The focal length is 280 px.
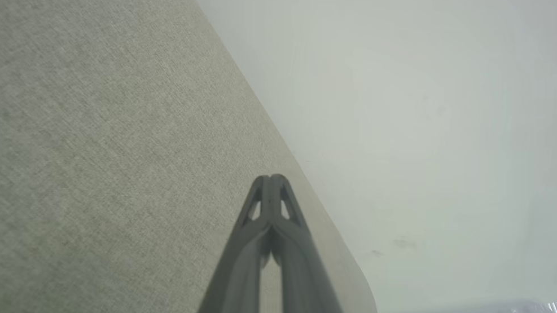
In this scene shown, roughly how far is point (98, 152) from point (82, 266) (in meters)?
0.065

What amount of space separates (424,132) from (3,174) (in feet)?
2.287

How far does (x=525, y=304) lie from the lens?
3.203ft

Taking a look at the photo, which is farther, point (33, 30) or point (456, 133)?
point (456, 133)

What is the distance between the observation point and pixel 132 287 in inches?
6.21

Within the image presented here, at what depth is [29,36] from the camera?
15.0cm

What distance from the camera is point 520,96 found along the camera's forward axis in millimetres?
568

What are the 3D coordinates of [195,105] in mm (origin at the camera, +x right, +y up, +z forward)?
(-80, 49, 268)

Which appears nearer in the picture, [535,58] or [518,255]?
[535,58]

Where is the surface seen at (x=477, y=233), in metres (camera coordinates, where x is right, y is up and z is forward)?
(0.592, -0.229, 0.798)

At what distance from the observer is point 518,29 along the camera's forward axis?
0.499 m

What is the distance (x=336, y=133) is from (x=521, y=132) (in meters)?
0.422

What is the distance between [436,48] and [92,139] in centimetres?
59.6

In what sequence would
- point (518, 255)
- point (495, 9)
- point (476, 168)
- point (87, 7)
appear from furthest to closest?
1. point (518, 255)
2. point (476, 168)
3. point (495, 9)
4. point (87, 7)

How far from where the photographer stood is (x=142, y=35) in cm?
23.5

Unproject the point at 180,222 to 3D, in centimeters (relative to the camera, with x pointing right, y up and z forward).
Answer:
(-7.2, -4.8, 20.1)

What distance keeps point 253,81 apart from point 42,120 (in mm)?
496

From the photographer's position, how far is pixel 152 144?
0.663 ft

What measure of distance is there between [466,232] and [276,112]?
0.667 metres

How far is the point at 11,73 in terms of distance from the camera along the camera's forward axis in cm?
13.7

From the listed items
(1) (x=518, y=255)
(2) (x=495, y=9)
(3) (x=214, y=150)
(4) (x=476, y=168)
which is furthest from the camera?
(1) (x=518, y=255)

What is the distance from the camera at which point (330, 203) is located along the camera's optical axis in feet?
2.603

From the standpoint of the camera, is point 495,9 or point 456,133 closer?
point 495,9
